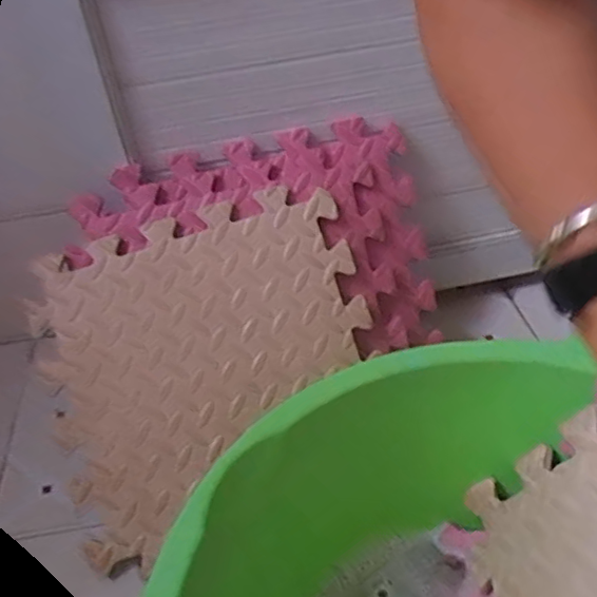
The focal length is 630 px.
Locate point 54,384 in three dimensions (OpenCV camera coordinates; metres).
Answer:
(-0.219, 0.077, 0.565)

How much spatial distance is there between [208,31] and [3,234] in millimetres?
350

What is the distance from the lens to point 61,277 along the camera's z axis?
577 millimetres

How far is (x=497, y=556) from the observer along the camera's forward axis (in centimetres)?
44.7

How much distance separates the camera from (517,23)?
0.264 m

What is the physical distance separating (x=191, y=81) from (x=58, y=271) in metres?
0.215

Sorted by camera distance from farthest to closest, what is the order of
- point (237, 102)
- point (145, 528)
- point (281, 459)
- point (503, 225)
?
point (503, 225) → point (237, 102) → point (145, 528) → point (281, 459)

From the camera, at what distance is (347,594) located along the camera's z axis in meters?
0.472

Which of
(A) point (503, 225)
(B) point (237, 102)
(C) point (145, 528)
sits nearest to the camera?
(C) point (145, 528)

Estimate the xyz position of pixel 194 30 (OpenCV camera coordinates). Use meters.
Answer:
(-0.091, -0.235, 0.550)

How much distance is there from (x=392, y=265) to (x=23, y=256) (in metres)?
0.459

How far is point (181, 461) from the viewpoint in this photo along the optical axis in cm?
55.9

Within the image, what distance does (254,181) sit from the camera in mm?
593

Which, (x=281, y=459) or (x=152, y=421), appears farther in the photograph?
(x=152, y=421)

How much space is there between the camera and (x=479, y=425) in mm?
455

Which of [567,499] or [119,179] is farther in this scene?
[119,179]

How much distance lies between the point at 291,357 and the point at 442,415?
18.0 centimetres

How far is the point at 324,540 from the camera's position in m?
0.458

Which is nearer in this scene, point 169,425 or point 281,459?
point 281,459

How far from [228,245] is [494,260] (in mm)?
339

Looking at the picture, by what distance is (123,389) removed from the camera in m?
0.566

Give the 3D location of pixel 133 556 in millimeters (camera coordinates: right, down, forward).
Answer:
(-143, 223, 545)

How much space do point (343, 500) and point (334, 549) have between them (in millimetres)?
46
